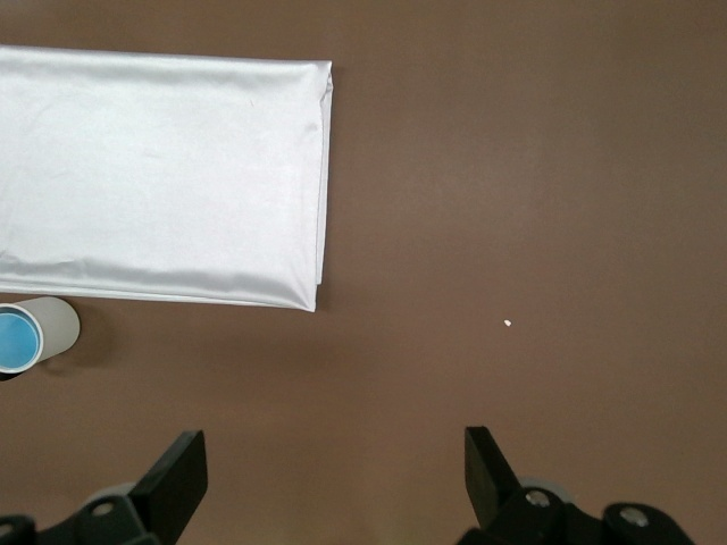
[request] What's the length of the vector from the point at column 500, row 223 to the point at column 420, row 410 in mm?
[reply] 302 millimeters
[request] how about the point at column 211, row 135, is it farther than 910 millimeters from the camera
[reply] no
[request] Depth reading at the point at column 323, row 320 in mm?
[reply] 653 millimeters
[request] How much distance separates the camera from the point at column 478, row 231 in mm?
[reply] 632 millimeters
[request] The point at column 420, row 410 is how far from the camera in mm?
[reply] 664 millimeters
